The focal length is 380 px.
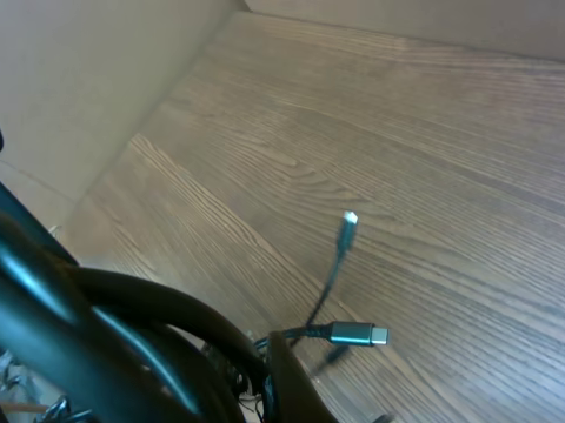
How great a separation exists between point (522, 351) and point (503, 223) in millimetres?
127

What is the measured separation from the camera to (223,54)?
2.788 feet

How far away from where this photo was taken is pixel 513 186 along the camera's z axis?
1.384ft

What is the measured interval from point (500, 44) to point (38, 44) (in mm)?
776

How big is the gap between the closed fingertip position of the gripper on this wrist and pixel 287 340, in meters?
0.393

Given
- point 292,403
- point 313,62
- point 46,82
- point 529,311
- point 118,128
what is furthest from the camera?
point 118,128

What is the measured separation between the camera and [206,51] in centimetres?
89.7

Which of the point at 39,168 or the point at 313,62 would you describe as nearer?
the point at 313,62

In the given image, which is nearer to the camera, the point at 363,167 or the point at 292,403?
the point at 292,403

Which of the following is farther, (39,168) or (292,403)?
(39,168)

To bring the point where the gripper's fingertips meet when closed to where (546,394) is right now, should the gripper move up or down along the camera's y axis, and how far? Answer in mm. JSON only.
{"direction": "down", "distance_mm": 120}

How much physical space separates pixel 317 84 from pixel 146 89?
0.441 m

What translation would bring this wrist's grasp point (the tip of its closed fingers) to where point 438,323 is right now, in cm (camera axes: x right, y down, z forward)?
(16.4, 8.0, 30.2)

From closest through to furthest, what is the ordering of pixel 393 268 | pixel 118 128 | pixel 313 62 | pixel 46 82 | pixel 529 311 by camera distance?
pixel 529 311
pixel 393 268
pixel 313 62
pixel 46 82
pixel 118 128

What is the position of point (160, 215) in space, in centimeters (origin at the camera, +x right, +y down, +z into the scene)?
(-22.8, 0.8, 70.2)

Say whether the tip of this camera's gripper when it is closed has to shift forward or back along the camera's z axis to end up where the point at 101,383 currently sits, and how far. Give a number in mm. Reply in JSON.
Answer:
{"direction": "back", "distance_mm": 45}

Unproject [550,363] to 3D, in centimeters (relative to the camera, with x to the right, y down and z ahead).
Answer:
(23.0, 13.1, 34.1)

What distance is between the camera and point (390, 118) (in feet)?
1.781

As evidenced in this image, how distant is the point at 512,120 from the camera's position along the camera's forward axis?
45.6 cm

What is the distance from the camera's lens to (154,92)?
886 millimetres

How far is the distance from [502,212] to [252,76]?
520 mm

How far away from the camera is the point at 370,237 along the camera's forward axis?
476mm

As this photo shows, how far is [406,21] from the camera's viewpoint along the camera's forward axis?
0.571 meters

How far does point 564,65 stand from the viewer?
1.495 ft

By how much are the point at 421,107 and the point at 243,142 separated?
11.79 inches

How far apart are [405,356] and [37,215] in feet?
2.717

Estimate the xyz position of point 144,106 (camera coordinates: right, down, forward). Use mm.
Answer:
(-329, -250, 885)
